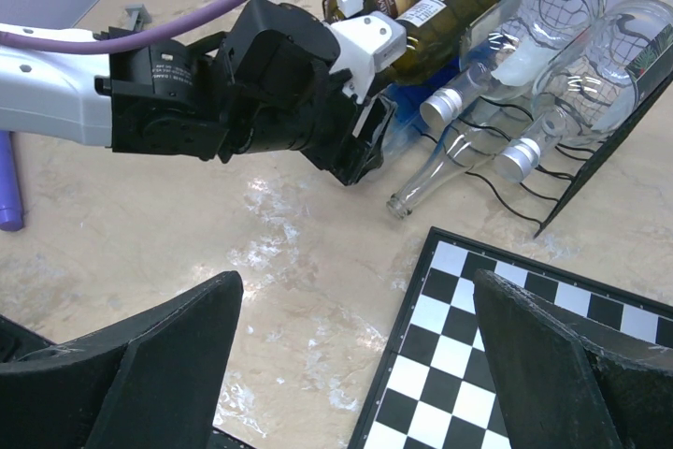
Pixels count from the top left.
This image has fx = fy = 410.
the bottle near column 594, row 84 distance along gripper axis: 27 cm.
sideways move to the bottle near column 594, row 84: 22 cm right.
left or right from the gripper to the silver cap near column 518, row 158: Right.
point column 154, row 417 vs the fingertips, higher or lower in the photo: Lower.
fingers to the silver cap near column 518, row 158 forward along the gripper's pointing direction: 21 cm.
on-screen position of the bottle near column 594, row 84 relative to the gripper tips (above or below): Above.
